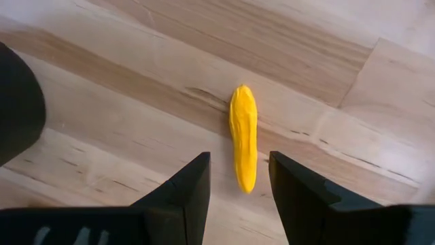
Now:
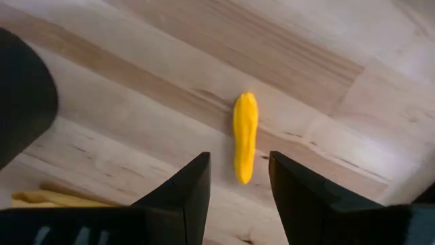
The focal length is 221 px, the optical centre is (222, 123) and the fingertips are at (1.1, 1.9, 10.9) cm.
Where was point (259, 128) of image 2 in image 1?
[260, 127]
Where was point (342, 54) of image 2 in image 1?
[345, 36]
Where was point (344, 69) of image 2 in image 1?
[350, 53]
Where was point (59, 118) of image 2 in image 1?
[47, 129]
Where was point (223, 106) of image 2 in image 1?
[218, 105]
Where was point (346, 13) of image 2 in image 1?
out of view
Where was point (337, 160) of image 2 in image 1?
[353, 161]
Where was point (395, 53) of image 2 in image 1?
[405, 31]
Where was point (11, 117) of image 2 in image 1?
out of view
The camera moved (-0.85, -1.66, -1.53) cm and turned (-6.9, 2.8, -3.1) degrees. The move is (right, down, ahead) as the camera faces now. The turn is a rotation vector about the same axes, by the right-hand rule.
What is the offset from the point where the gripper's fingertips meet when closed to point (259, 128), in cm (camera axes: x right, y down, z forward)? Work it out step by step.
Same point in image 1: (260, 127)
Lens distortion: small
Without the rotation = (260, 127) rotated by (6.9, -2.8, 3.1) degrees = (250, 102)
Parallax in y = 102 - 128 = -26 px
Pixels from centre = 102 - 123 = -21 px
Depth = (focal length * move down - pixels from centre * move ahead) / parallax = (221 * (-1.66) - (-21) * (-1.53)) / (-26) = (-366.86 - 32.13) / (-26) = -398.99 / (-26) = 15.3 cm
Right of the camera = (x - centre x) * depth / focal length = (259 - 222) * 15.3 / 221 = 2.6 cm
Down from the camera = (y - centre y) * depth / focal length = (128 - 123) * 15.3 / 221 = 0.3 cm
From the fingertips = (right, down, depth) - fingertips = (2.6, 0.3, 15.3) - (1.1, 1.9, 10.9) = (1.5, -1.6, 4.4) cm
Would closing now pinch that exact spot? no
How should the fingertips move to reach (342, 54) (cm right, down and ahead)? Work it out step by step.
Same point in image 1: (345, 36)
Lens distortion: small
Without the rotation = (345, 36) rotated by (6.9, -2.8, 3.1) degrees = (343, 13)
Parallax in y = 13 - 54 = -41 px
Pixels from centre = 13 - 123 = -110 px
Depth = (focal length * move down - pixels from centre * move ahead) / parallax = (221 * (-1.66) - (-110) * (-1.53)) / (-41) = (-366.86 - 168.3) / (-41) = -535.16 / (-41) = 13.1 cm
Right of the camera = (x - centre x) * depth / focal length = (342 - 222) * 13.1 / 221 = 7.1 cm
Down from the camera = (y - centre y) * depth / focal length = (54 - 123) * 13.1 / 221 = -4.1 cm
From the fingertips = (right, down, depth) - fingertips = (7.1, -4.1, 13.1) - (1.1, 1.9, 10.9) = (6.0, -6.0, 2.2) cm
Would closing now pinch that exact spot? no
